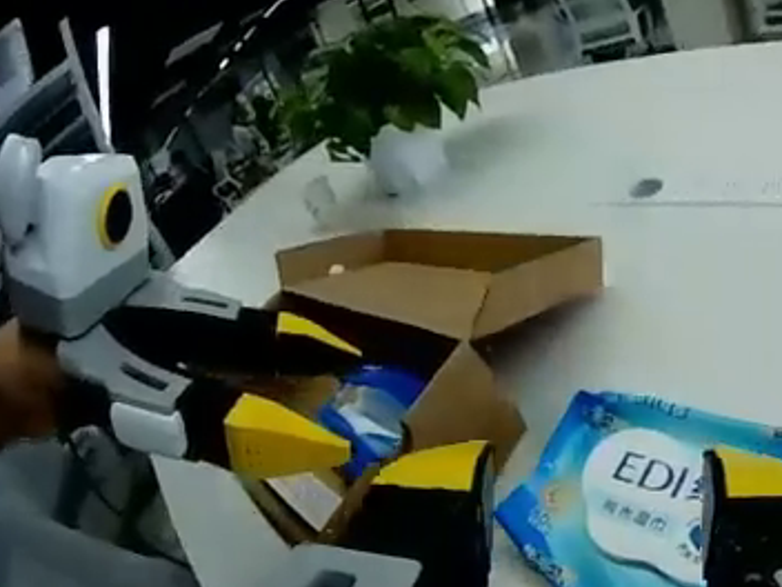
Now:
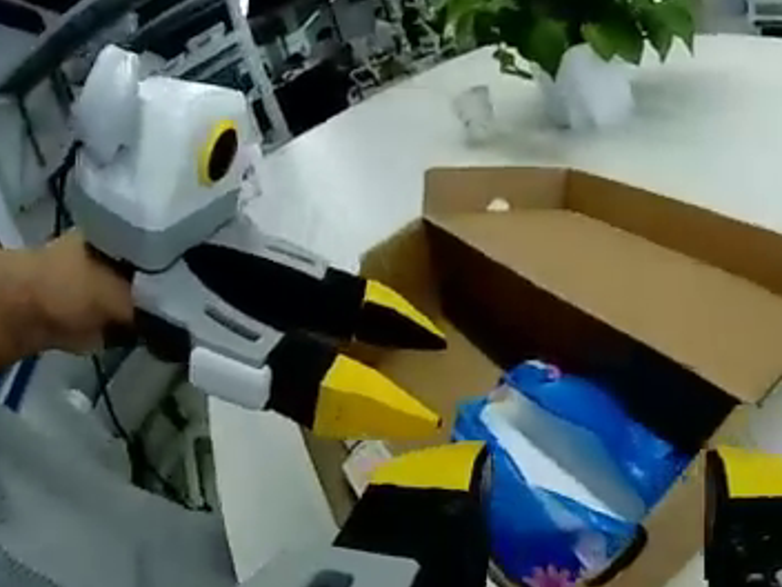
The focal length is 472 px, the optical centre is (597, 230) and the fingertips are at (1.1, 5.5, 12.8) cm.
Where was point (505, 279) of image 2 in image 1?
[349, 317]
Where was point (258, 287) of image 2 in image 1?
[172, 338]
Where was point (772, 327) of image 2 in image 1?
[509, 297]
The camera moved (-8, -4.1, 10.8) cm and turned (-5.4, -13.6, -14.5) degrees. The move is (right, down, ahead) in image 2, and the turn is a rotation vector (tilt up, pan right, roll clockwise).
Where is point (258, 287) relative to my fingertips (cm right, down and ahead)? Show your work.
In image 1: (172, 338)
Lens distortion: too large to triangulate
Estimated depth ≈ 16.9 cm
Right of the camera ≈ -15.0 cm
Down from the camera ≈ 2.6 cm
From the fingertips = (right, down, depth) - fingertips = (-15.0, 2.6, 16.9) - (1.1, 5.5, 12.8) = (-16.1, -2.9, 4.1) cm
Between the fingers? no
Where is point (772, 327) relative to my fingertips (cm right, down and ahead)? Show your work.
In image 1: (509, 297)
Lens distortion: too large to triangulate
Estimated depth ≈ 24.3 cm
Right of the camera ≈ 9.6 cm
Down from the camera ≈ 5.4 cm
From the fingertips = (right, down, depth) - fingertips = (9.6, 5.4, 24.3) - (1.1, 5.5, 12.8) = (8.5, -0.1, 11.5) cm
Between the fingers? no
